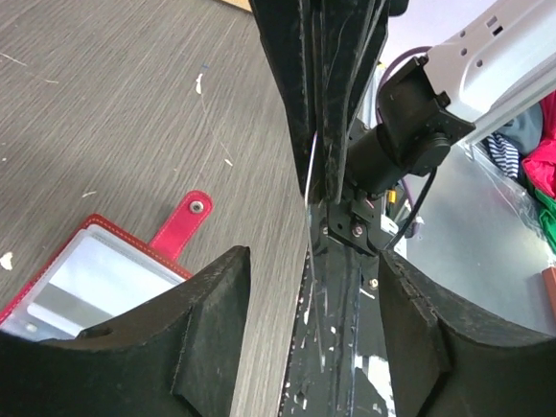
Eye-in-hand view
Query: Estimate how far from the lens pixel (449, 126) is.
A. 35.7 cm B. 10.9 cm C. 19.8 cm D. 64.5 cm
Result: A. 35.7 cm
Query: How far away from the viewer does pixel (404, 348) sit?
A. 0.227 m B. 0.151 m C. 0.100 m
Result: C. 0.100 m
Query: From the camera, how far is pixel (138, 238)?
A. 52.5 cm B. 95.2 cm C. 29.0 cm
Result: C. 29.0 cm
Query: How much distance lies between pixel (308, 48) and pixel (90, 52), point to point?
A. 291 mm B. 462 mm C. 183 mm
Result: A. 291 mm
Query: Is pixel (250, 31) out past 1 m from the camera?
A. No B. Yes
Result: A. No
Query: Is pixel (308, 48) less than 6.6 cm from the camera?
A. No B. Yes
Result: A. No
